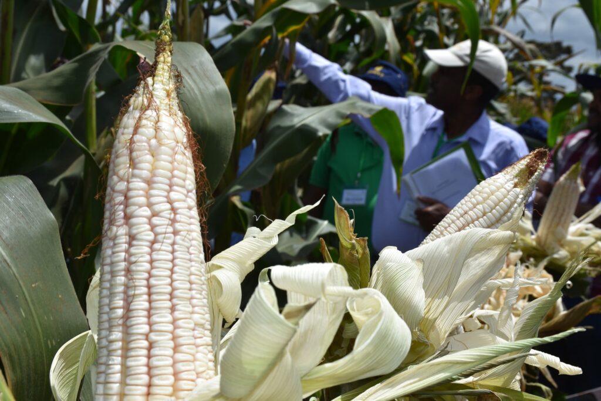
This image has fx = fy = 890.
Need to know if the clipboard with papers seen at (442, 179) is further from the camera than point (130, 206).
Yes
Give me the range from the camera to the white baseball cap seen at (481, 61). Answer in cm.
Approx. 276.6 cm
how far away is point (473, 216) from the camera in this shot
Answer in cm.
Approx. 164.4 cm
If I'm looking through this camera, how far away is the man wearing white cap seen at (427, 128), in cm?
Approx. 280.5 cm
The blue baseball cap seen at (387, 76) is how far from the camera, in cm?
Approx. 305.0 cm
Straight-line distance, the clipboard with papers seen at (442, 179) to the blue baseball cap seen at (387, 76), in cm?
Approx. 78.0 cm
